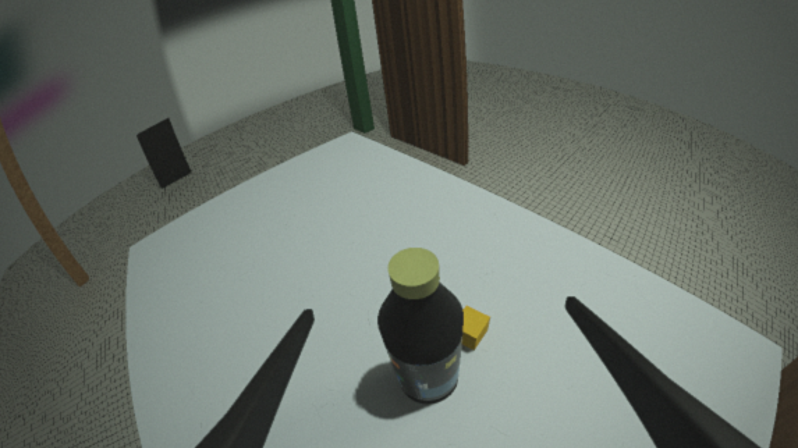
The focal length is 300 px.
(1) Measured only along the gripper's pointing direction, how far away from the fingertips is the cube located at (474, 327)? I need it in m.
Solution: Estimated 0.164 m.
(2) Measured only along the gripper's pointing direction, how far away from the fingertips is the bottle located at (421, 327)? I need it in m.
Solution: Estimated 0.061 m.
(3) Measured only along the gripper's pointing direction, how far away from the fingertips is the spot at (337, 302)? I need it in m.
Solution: Estimated 0.242 m.
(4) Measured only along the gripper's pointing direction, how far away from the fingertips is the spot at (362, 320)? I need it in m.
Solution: Estimated 0.214 m.
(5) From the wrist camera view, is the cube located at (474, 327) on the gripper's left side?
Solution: No.
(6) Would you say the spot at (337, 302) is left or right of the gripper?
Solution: Left, no doubt.
